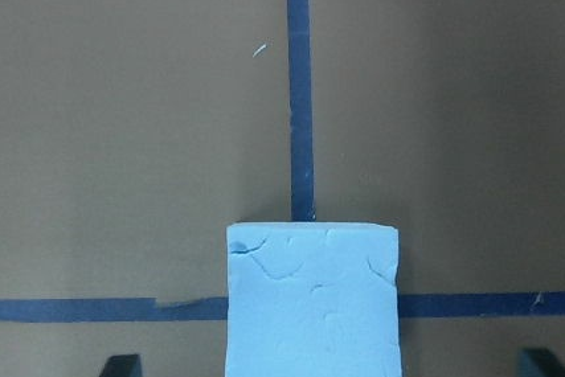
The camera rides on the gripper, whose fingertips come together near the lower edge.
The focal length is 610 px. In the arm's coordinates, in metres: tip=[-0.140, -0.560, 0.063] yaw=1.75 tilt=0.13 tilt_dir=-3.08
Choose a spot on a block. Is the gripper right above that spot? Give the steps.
Block: at (314, 344)
Going straight down, the gripper lands at: (312, 317)
Gap right in the picture ≈ 0.001 m
Gap up in the picture ≈ -0.008 m
Picture right, in the arm's axes = (cos(yaw), sin(yaw)) = (cos(1.75), sin(1.75)) = (-0.178, 0.984)
Picture up, in the arm's axes = (-sin(yaw), cos(yaw)) = (-0.984, -0.178)
Move = gap right * picture right + gap up * picture up = 0.001 * (-0.178, 0.984) + (-0.008) * (-0.984, -0.178) = (0.008, 0.002) m
Target = tip + move = (-0.140, -0.560) + (0.008, 0.002) = (-0.132, -0.558) m
Distance to move = sqrt(0.008^2 + 0.002^2) = 0.008 m
Lined up (within 0.02 m)? 0.008 < 0.02, so yes
